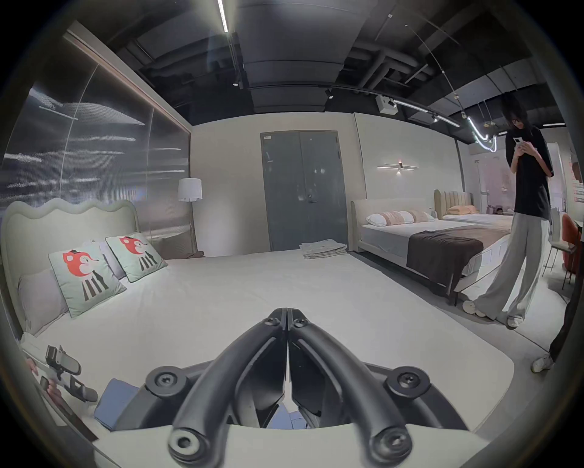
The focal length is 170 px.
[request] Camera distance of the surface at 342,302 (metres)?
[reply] ~0.552 metres
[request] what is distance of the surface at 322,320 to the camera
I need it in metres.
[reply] ~0.468 metres
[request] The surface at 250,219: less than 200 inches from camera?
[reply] yes
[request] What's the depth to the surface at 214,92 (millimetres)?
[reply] ~2561 millimetres
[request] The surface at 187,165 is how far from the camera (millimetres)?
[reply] ~2646 millimetres
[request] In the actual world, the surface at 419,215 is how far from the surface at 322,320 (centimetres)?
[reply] ~315.9 centimetres
